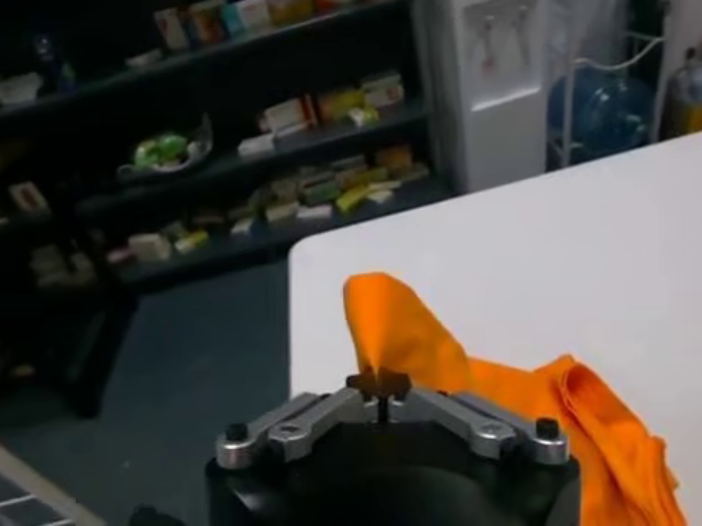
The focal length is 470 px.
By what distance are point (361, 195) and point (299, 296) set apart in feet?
4.520

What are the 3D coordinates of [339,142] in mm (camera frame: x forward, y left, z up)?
(1654, 40, 423)

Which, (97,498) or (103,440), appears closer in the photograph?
(97,498)

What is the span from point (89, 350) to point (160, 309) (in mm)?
296

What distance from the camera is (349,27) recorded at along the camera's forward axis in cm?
169.1

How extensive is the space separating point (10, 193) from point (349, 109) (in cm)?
133.9

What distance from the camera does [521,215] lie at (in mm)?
566

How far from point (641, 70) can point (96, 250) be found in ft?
6.961

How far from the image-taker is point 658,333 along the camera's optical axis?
1.315 ft

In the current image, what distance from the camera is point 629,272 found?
0.458 meters

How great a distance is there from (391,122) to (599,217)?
1201mm

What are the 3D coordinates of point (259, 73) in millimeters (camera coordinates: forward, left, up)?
(1752, 341, 704)

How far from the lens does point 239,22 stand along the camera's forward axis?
1.559 m

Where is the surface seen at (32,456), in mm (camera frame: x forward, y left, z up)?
(1499, 1028, -624)

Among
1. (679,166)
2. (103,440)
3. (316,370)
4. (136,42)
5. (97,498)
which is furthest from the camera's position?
(136,42)

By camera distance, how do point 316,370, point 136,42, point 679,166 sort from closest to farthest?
point 316,370, point 679,166, point 136,42

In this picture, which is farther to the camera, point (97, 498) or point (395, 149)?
point (395, 149)

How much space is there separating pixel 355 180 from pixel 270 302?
0.600m

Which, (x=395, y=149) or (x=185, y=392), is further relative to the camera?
(x=395, y=149)

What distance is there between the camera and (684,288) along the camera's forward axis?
429 mm

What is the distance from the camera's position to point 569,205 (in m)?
0.557

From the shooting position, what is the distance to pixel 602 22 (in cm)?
179.9

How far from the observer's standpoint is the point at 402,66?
1.781 metres
